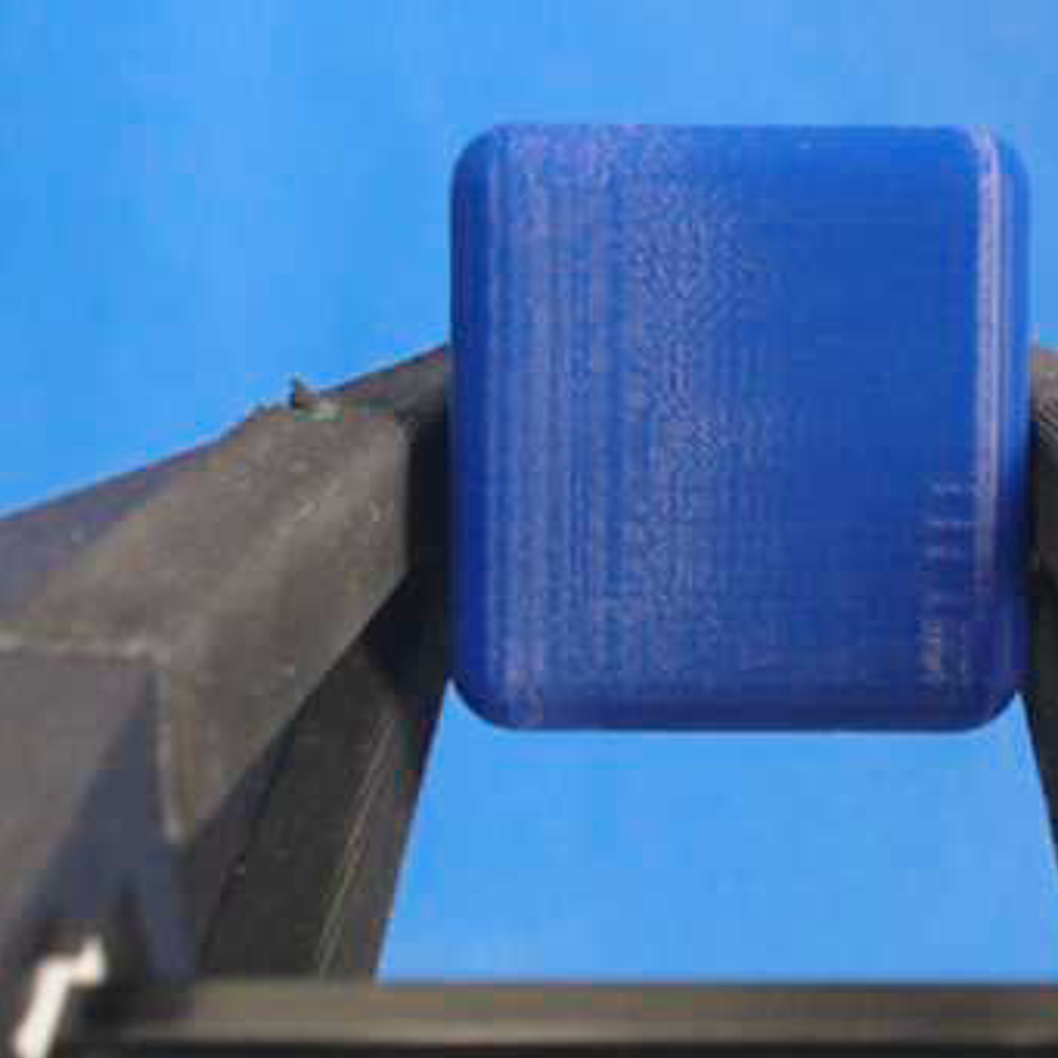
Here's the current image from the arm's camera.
How broad is the blue block at pixel (736,345)?
Answer: It's about 3.7 cm across.
How far does the blue block at pixel (736,345) lie from the point of view of this shot?
Answer: Estimated at 12.7 cm.
